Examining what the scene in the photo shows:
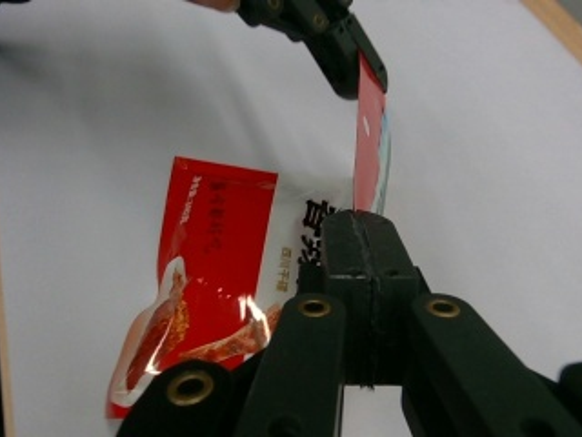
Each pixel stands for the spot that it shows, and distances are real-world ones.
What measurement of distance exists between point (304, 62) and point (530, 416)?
1.052 feet

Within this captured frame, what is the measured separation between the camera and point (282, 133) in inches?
11.29

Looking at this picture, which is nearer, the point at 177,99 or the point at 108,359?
the point at 108,359

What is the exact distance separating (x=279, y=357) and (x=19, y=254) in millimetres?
221

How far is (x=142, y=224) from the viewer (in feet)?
0.794

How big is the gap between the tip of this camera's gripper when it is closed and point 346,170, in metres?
0.171

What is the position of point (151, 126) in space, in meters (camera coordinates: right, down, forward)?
(-0.095, -0.063, 0.279)

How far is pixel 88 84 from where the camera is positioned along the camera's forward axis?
29.2 cm

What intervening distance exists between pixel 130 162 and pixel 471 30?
0.338 metres

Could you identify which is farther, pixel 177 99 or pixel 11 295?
pixel 177 99

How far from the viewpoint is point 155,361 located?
0.627 feet

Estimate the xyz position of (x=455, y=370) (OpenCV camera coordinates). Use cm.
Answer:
(2.4, 2.2, 5.5)

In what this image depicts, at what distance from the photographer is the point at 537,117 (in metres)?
0.324

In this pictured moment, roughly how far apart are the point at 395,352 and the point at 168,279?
16.2 cm

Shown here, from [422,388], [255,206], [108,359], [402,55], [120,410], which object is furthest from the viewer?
[402,55]

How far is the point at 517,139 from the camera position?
0.308m

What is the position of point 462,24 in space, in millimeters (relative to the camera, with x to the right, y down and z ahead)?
(171, -192, 378)

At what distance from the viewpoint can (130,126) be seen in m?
0.277

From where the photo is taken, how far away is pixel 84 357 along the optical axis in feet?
0.666

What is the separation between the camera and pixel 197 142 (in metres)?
0.276

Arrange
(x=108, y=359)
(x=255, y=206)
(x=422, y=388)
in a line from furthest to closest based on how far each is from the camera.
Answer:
(x=255, y=206) → (x=108, y=359) → (x=422, y=388)

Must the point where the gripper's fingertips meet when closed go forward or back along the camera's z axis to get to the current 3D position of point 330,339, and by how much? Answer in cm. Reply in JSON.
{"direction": "back", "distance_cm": 4.7}

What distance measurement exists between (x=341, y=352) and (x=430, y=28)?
39.0 centimetres

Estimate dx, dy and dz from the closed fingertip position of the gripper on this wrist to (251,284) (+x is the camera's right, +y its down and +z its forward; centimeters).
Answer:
(-3.7, 2.9, 10.1)

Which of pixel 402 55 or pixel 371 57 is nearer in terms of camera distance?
pixel 371 57

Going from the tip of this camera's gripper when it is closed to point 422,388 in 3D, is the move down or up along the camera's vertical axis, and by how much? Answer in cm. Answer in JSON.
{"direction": "down", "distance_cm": 2.4}

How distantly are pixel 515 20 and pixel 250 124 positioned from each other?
0.314 metres
